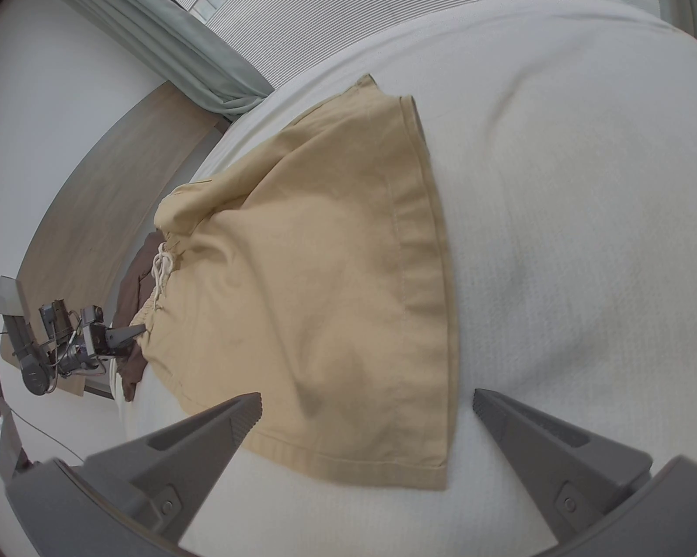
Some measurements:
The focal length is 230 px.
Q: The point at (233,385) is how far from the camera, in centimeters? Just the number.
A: 14.2
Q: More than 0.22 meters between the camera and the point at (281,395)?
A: no
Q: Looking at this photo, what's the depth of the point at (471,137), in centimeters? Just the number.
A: 11.5
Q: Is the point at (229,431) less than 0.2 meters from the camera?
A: yes
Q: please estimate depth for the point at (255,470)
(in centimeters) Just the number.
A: 10.2
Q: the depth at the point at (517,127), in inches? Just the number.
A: 3.9
